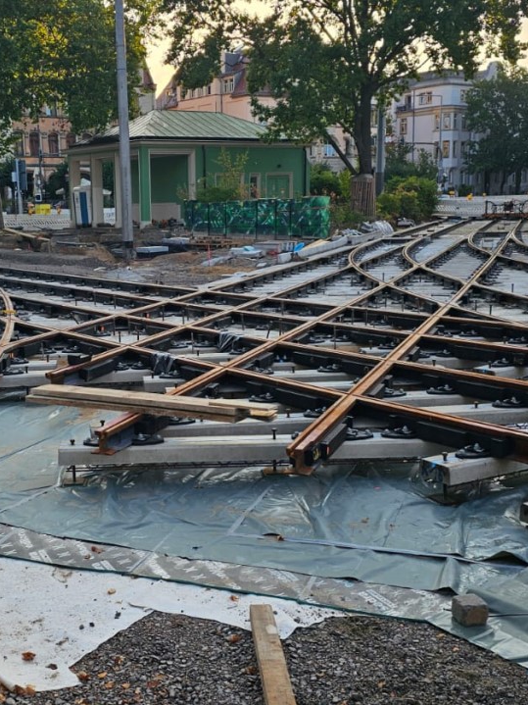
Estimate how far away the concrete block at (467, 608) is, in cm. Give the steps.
Edges: (450, 610), (489, 610)
True size ≈ 18.3 cm
Apparent size = 489 − 450 = 39 px
Focal length ≈ 840 px
Depth = focal length × true size ÷ apparent size = 840 × 18.3 ÷ 39 = 394.2 cm
